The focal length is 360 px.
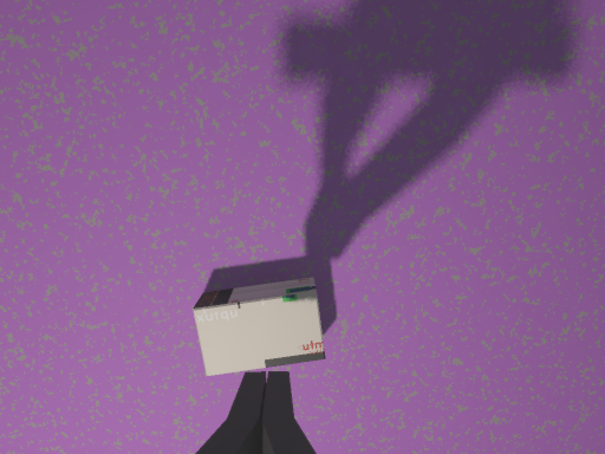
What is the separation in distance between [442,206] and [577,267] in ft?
0.298

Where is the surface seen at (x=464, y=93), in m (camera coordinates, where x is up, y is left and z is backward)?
(0.070, -0.086, -0.189)

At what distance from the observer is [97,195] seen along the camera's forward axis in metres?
0.192

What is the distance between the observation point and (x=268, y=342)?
0.185m

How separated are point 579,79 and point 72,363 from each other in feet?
1.061

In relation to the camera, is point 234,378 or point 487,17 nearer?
point 487,17

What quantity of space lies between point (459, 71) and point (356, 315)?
144mm

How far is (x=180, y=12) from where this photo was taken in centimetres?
17.7

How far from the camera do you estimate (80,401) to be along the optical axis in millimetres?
213

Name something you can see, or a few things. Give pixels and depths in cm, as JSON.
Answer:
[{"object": "box", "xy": [259, 326], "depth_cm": 18.3}]

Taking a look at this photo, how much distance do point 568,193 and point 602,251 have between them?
0.137ft

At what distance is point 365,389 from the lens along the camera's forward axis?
0.219 metres

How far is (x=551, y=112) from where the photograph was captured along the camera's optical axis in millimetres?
193

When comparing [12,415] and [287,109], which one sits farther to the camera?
[12,415]

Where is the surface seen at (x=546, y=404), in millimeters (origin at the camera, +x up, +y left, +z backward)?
(-112, -154, -226)

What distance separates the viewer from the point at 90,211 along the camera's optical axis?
0.633 feet

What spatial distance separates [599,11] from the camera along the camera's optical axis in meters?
0.185

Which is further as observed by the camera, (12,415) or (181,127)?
(12,415)
